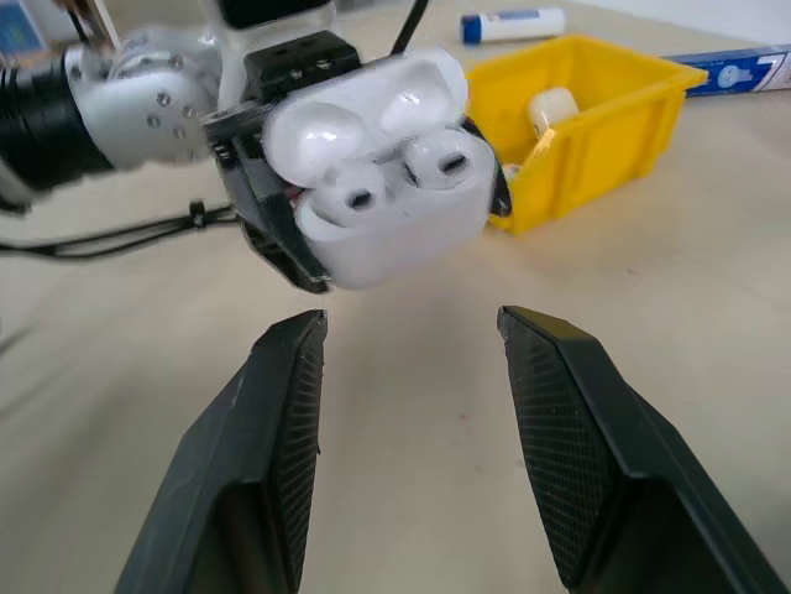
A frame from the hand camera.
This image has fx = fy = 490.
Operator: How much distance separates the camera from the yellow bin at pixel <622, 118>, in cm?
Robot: 33.6 centimeters
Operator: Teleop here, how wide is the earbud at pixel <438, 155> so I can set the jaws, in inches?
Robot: 0.7 inches
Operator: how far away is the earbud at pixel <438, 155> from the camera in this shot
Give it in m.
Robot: 0.129 meters
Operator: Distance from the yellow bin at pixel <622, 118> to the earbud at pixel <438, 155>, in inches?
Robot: 10.7 inches
